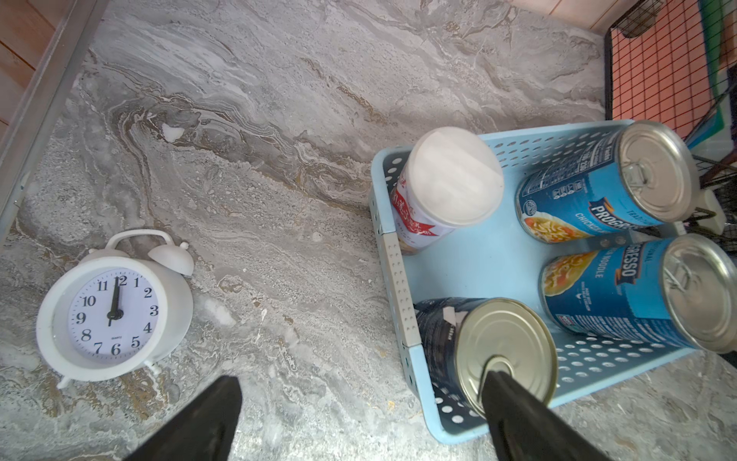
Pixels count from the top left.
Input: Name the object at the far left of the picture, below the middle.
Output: It is a white analogue alarm clock.
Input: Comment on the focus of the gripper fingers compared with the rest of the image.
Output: Fingers blurry, the rest mostly sharp.
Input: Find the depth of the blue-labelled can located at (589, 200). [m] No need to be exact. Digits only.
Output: 0.23
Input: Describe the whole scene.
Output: A light-blue plastic basket holding several cans and a white-lidded container sits on a grey, marble-patterned surface. A white alarm clock stands to the left, and part of a black wire mesh holder is visible at the upper right. Two dark, blurry gripper fingers reach in from the bottom edge.
